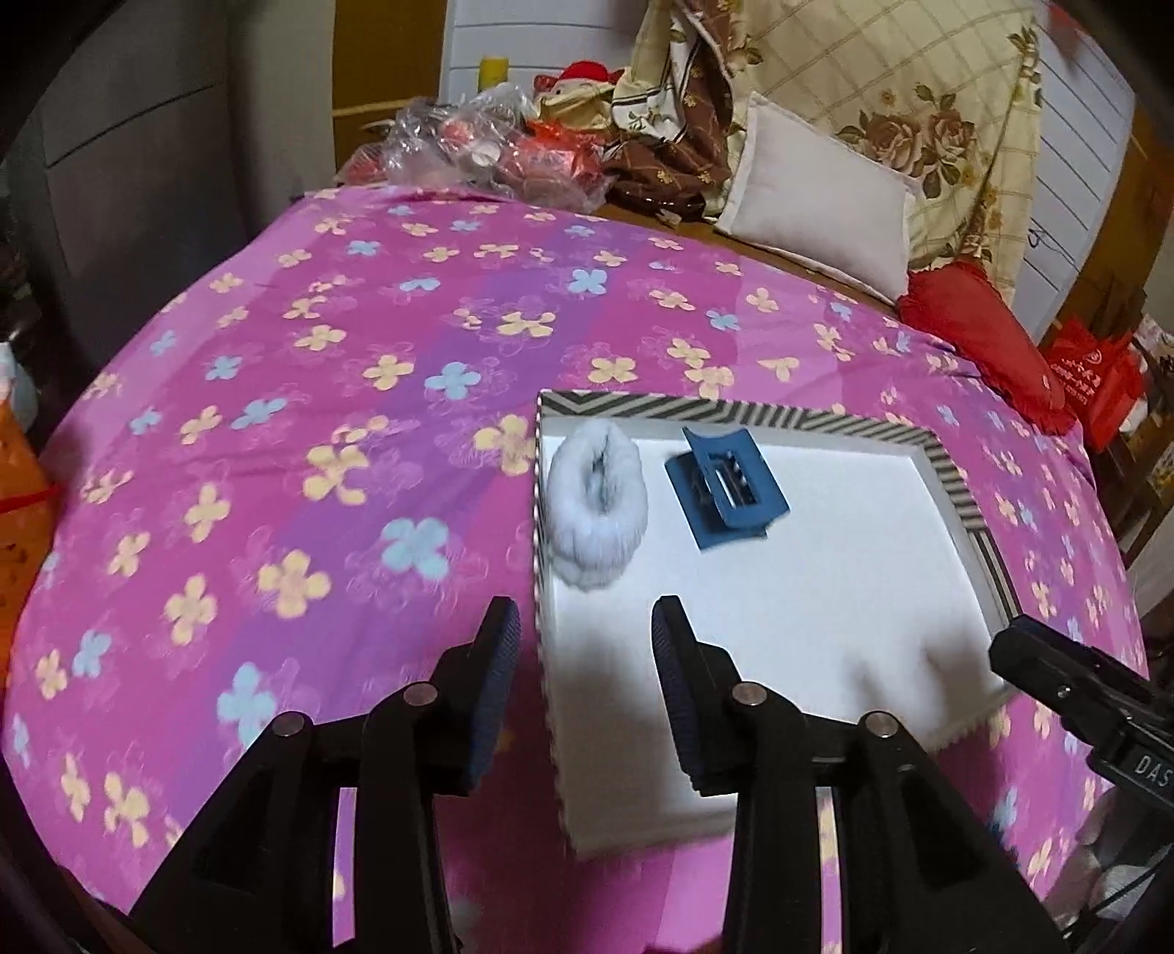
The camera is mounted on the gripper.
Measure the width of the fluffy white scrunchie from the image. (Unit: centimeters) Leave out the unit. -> 4.5
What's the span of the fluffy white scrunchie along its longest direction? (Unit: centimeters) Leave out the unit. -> 8.6
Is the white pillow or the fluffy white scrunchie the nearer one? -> fluffy white scrunchie
